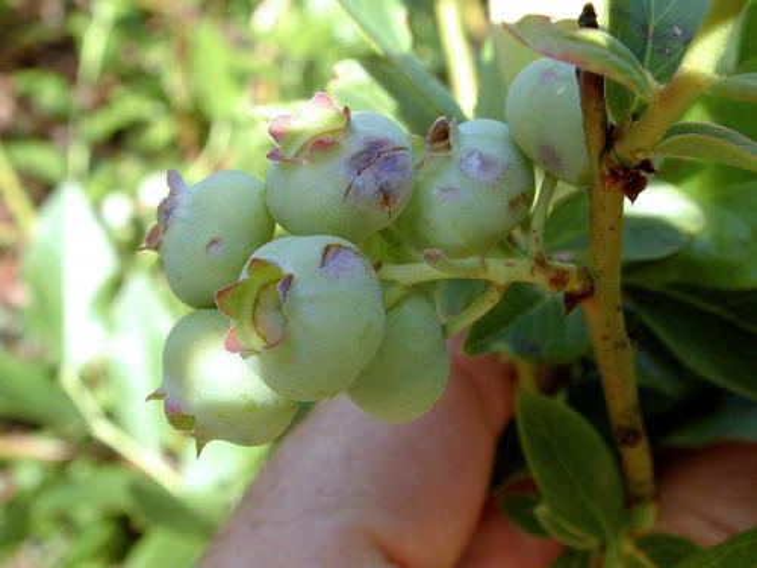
### Teleop here, how wide is the unripe green blueberry near (306, 314) so I can set the jaws in centimeters? No need to be exact. Digits only.
1

### Can you estimate how long the cluster of unripe blueberry near (330, 262) is in centimeters? No need to be exact. Digits only.
4

### What's the camera's distance to the pointed green leaf near (586, 52) in centimeters? No need to be exact. Digits only.
10

### the depth at the unripe green blueberry near (306, 314) in centimeters? No need to be exact. Digits only.
10

